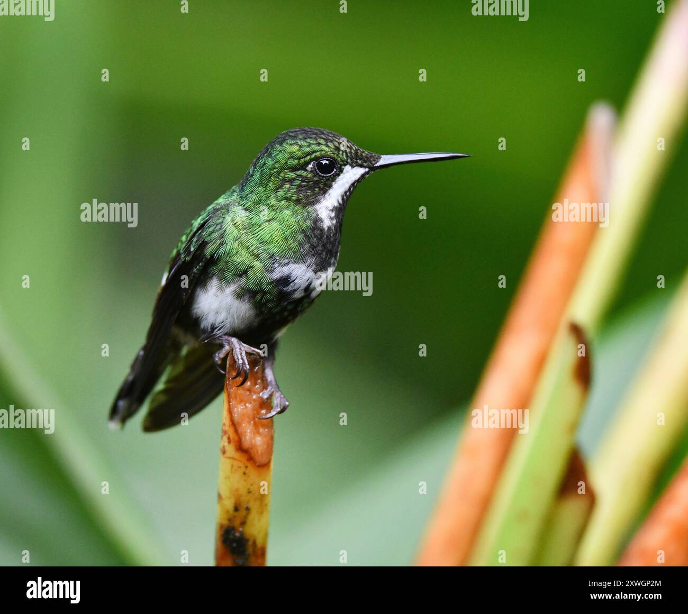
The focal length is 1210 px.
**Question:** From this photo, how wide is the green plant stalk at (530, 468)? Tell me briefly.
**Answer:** Measured across, the green plant stalk at (530, 468) comes to 0.008 metres.

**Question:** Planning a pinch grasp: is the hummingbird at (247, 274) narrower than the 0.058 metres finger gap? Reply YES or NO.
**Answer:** YES

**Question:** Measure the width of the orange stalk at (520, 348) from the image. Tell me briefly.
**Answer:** To fit around the orange stalk at (520, 348), the fingers should spread 0.008 metres.

